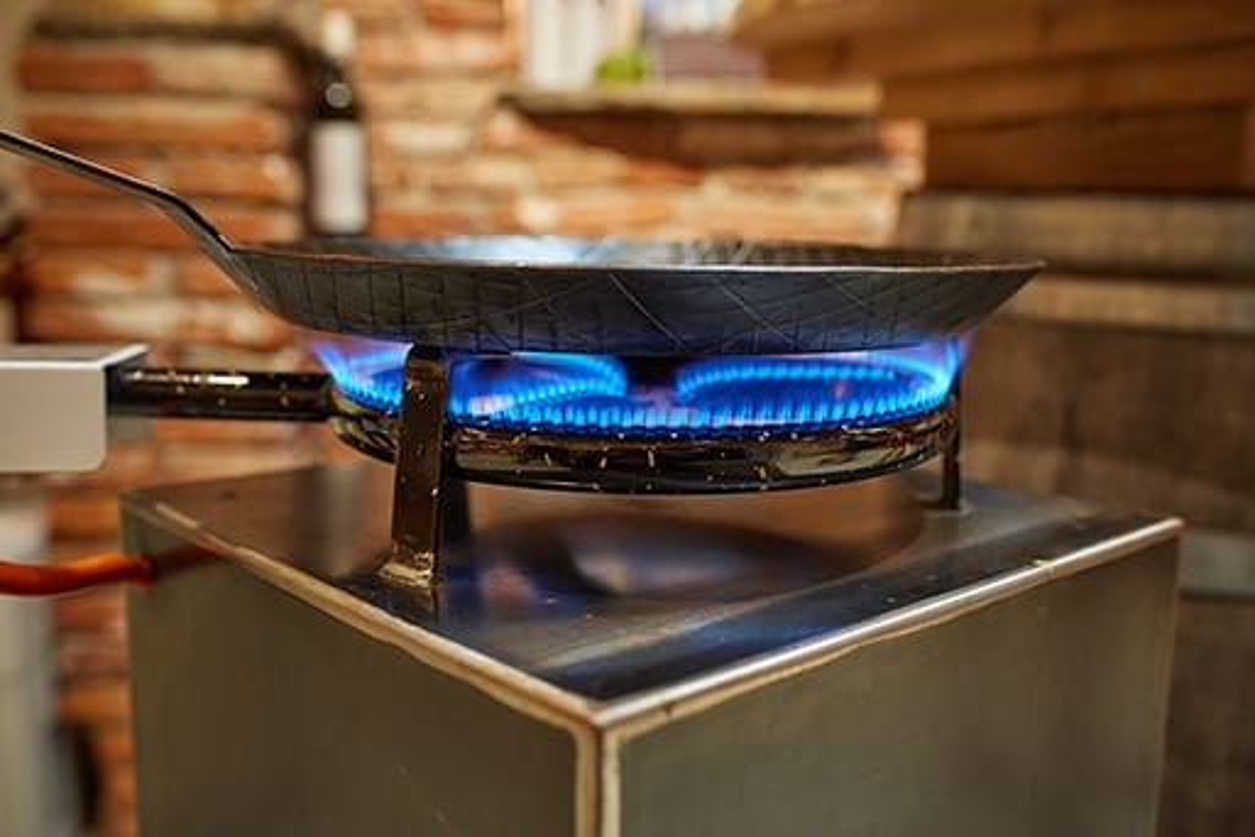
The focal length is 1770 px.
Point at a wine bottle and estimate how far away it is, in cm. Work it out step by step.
Pixel: (336, 138)
Edge pixels: (333, 11), (338, 233)
Span in the image = √((338 - 333)² + (233 - 11)²) = 222 px
Physical span ≈ 27.0 cm
Depth = focal length · physical span / span in the image = 1770 · 27.0 / 222 = 215.3 cm
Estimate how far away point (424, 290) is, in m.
0.868
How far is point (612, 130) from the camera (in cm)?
253.0
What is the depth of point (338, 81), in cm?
221.5
